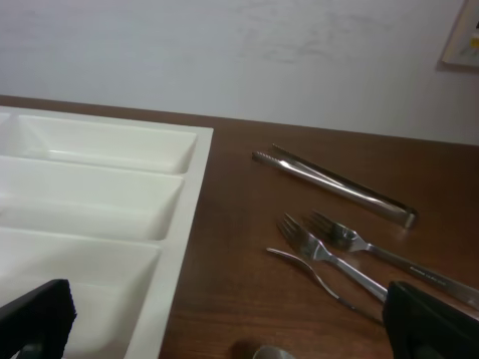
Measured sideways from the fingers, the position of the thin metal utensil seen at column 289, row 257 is 6.3 centimeters to the right.
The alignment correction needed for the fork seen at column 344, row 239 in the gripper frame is 12.4 centimeters to the right and 12.9 centimeters down.
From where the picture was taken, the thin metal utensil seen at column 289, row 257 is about 32.4 centimeters away.
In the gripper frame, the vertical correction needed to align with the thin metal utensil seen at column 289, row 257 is 13.6 centimeters down.
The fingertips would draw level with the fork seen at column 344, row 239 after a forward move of 21.2 centimeters.
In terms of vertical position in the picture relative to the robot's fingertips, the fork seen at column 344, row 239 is further up.
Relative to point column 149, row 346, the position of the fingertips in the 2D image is higher.
